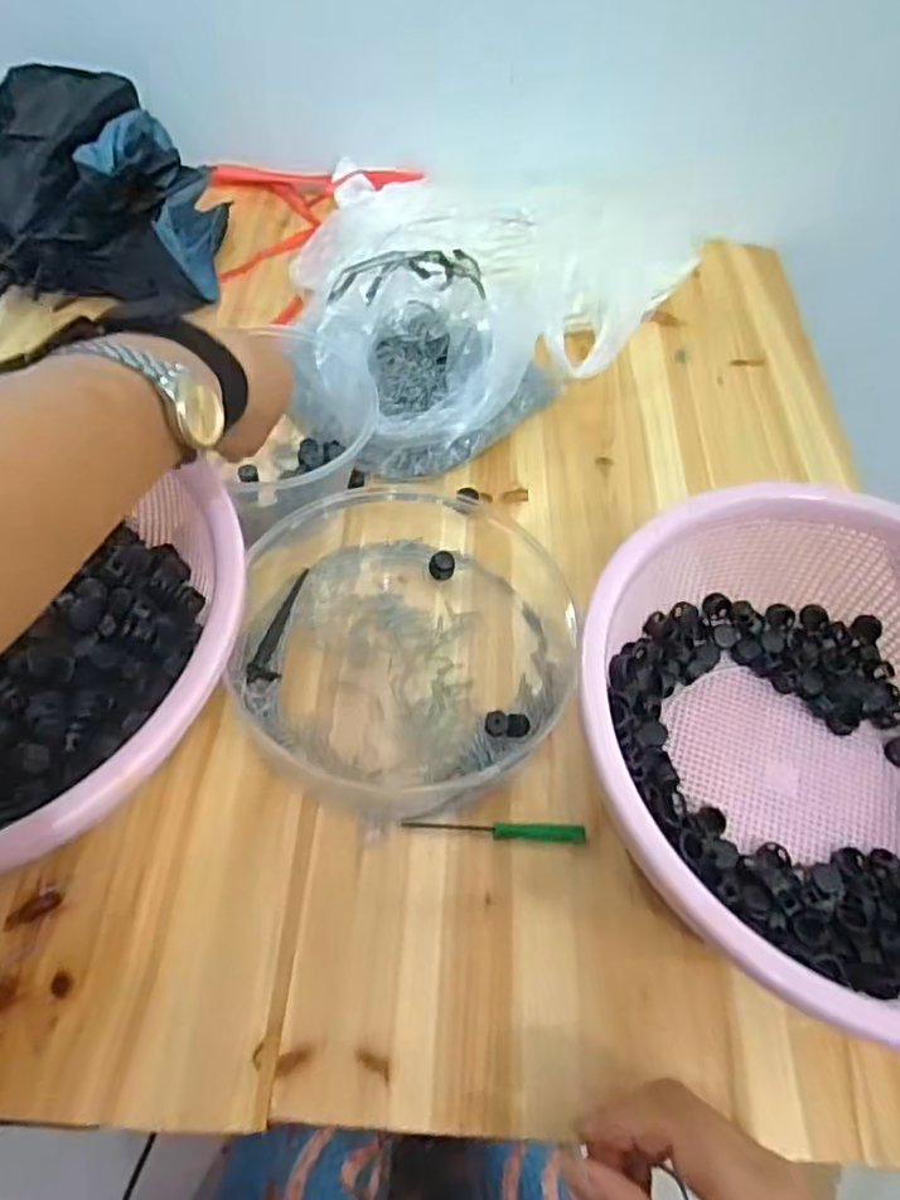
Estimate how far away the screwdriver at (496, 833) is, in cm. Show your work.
Edges: (401, 825), (587, 835)
True span parallel to the image plane ≈ 10.0 cm
Span in the image = √((587 − 401)² + (835 − 825)²) = 186 px
Focal length ≈ 740 px
Depth = focal length × true span / span in the image = 740 × 10.0 / 186 = 39.8 cm
